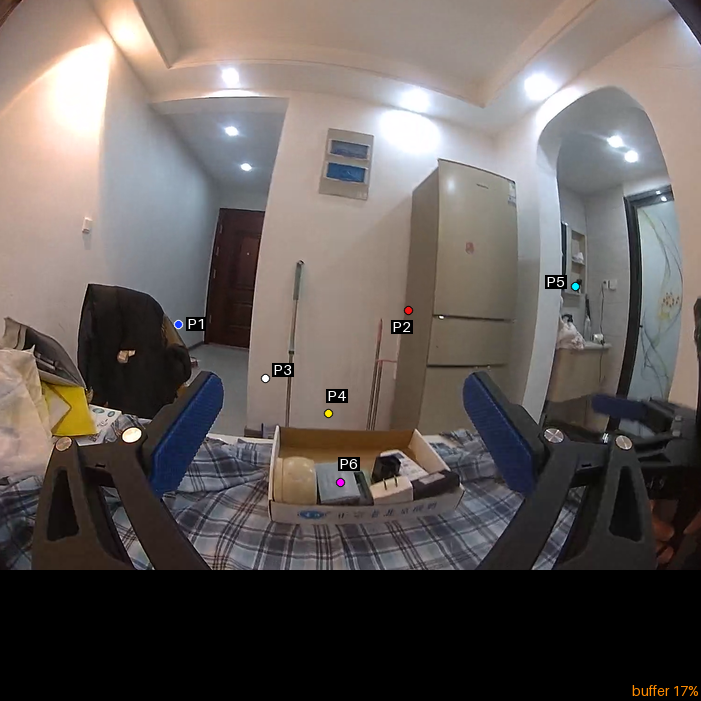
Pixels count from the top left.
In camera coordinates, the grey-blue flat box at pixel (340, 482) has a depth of 0.29 meters.
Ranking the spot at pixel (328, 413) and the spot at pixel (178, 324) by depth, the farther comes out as the spot at pixel (178, 324).
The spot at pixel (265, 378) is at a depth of 1.70 meters.
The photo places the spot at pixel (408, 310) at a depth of 1.75 meters.
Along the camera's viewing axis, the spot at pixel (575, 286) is 2.11 meters out.
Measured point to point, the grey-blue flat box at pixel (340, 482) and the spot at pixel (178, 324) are 3.57 meters apart.
